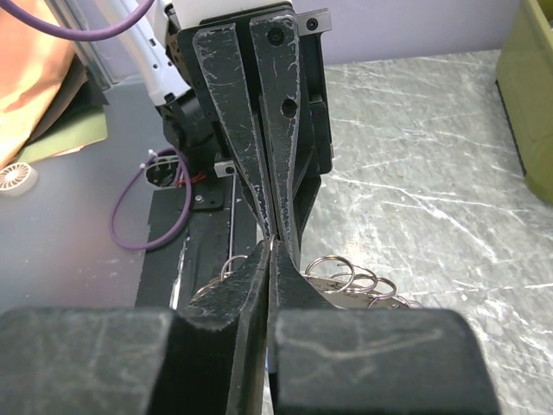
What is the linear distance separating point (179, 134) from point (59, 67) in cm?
47.8

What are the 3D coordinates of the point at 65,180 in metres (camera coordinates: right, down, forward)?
(-0.375, -0.044, 0.580)

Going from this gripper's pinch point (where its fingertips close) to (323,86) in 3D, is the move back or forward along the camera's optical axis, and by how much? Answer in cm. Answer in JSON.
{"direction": "forward", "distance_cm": 4.7}

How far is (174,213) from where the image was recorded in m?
0.511

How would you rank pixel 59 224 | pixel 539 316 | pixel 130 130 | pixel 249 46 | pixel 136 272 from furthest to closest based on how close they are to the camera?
pixel 130 130 > pixel 59 224 > pixel 136 272 > pixel 539 316 > pixel 249 46

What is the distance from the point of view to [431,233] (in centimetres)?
46.2

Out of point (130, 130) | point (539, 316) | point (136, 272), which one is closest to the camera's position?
point (539, 316)

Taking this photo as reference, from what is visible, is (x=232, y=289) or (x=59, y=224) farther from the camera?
(x=59, y=224)

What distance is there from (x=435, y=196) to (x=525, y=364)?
231 millimetres

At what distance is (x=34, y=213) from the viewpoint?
0.541m

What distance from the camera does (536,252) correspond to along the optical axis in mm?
432

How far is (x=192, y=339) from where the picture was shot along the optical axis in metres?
0.039

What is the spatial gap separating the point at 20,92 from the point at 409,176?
748mm

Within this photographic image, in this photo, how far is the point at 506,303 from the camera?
399 millimetres

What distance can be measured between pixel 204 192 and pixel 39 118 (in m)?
0.414

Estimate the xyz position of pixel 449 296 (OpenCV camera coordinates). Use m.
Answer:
(0.203, 0.111, 0.410)

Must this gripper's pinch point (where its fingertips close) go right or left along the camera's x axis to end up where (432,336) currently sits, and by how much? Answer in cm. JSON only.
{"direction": "right", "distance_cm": 2.0}

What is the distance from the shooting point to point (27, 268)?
0.483 metres

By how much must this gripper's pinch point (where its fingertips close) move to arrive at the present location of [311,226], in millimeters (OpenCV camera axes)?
(46, 10, 337)

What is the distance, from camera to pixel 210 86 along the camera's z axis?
16.6 centimetres

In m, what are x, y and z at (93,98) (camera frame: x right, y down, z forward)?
(-0.378, -0.215, 0.672)

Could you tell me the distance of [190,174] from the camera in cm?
53.7

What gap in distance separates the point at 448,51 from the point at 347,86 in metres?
0.268

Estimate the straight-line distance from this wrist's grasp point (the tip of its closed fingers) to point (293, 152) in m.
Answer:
0.050

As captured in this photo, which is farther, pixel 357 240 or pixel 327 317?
pixel 357 240

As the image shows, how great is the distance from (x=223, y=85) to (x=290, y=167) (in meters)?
0.052
